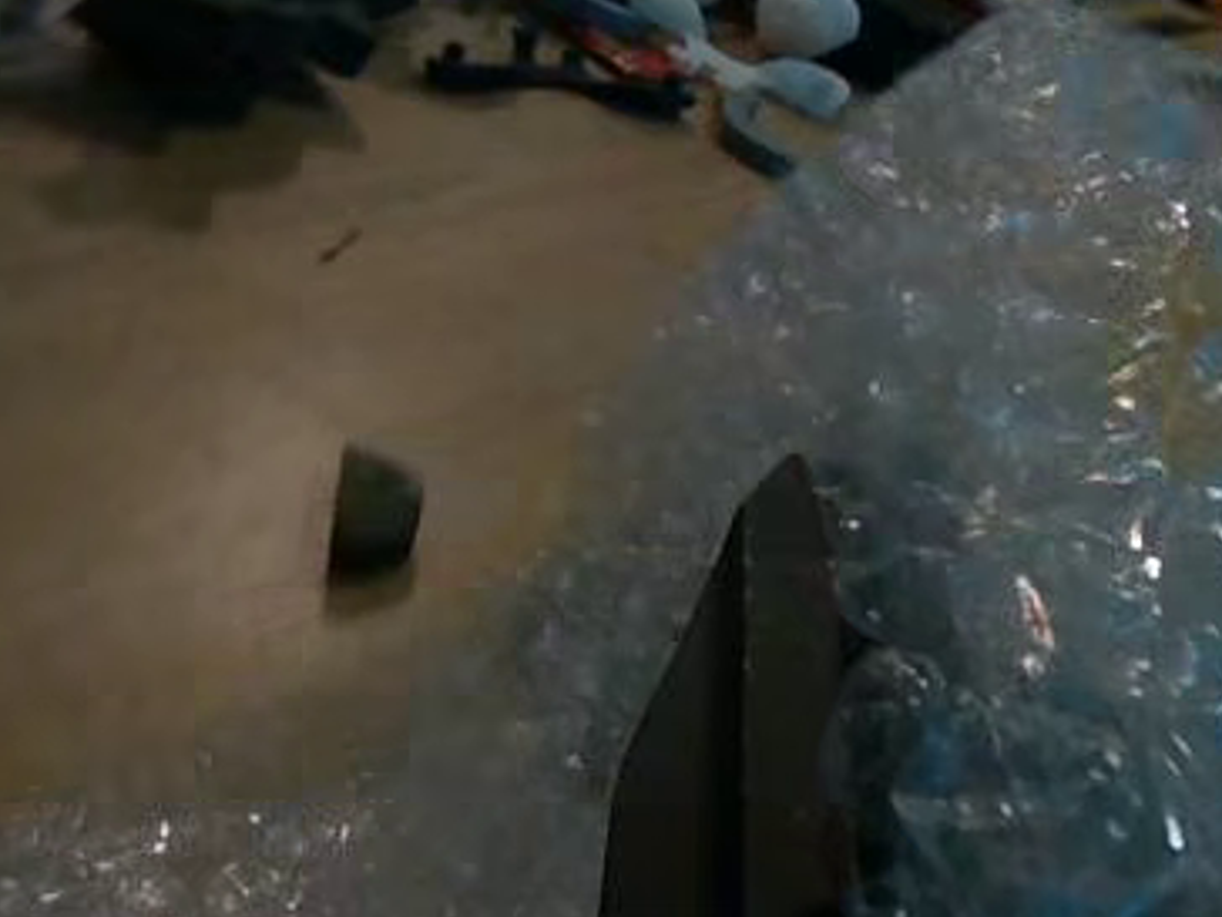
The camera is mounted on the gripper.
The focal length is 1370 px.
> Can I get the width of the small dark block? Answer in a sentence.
The width across the small dark block works out to 1.8 centimeters.
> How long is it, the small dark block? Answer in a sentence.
The maximum extent of the small dark block is roughly 2.5 centimeters.
